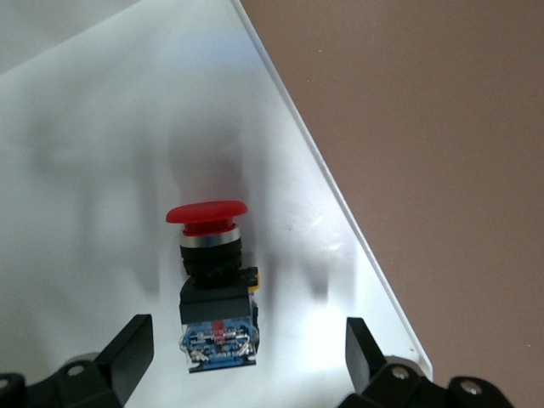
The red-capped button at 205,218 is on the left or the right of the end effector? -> left
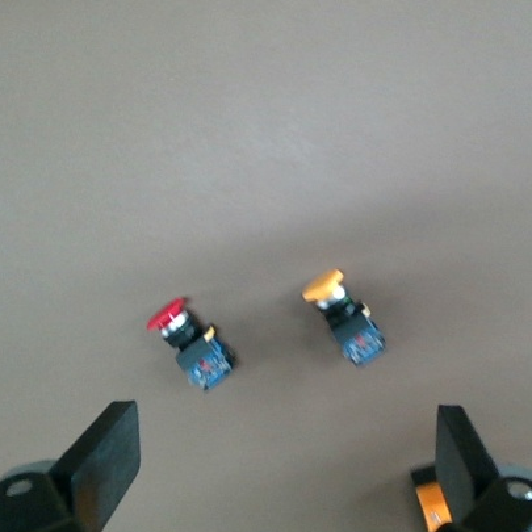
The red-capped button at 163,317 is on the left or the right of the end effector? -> left
